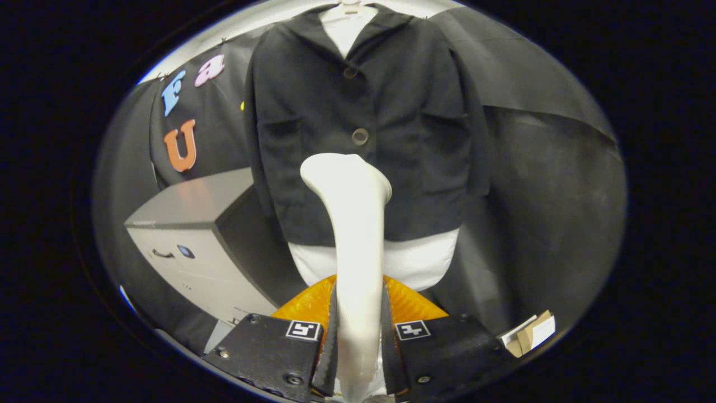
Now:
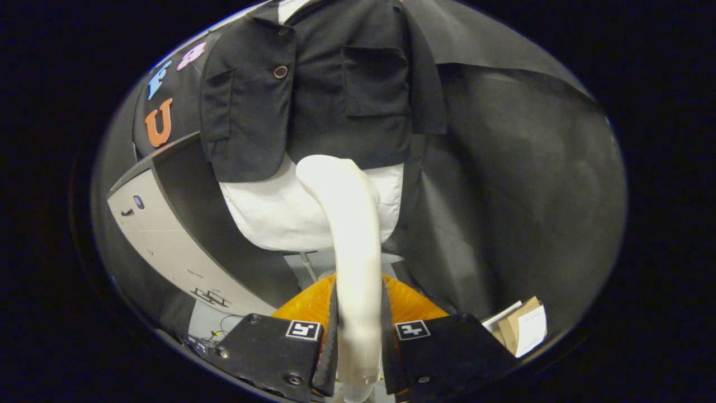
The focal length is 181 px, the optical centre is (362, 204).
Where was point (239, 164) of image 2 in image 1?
[316, 231]
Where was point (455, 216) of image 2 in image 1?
[481, 249]
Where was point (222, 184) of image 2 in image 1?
[293, 245]
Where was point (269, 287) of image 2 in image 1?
hidden
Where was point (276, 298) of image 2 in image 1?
hidden
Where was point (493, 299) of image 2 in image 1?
[512, 315]
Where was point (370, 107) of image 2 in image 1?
[441, 181]
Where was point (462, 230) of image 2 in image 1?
[487, 260]
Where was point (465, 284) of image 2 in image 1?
[487, 304]
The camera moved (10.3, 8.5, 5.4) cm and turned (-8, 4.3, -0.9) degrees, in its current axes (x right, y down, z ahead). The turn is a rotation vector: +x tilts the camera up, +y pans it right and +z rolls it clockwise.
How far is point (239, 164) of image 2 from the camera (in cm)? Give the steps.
Same point in image 1: (316, 231)
Lens distortion: too large to triangulate
Depth by eye ≈ 24.3 cm
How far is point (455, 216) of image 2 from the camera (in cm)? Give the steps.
Same point in image 1: (481, 249)
Lens distortion: too large to triangulate
Depth by eye ≈ 66.8 cm
